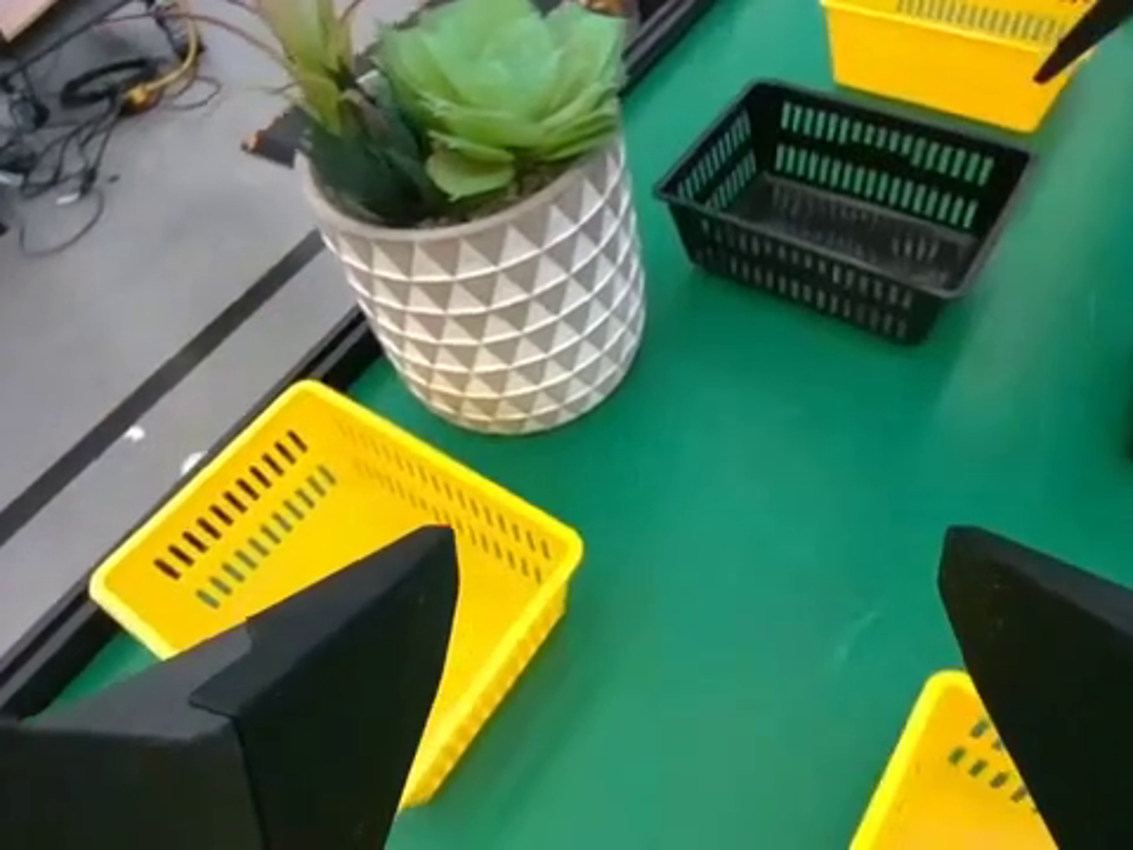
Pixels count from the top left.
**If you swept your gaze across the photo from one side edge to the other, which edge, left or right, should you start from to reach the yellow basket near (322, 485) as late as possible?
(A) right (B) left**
(A) right

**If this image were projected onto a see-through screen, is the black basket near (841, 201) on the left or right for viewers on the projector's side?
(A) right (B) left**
(A) right

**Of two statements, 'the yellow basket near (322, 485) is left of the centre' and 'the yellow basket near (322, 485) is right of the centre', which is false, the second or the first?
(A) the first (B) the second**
(B) the second

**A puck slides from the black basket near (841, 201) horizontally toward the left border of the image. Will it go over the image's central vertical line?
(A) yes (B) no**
(A) yes

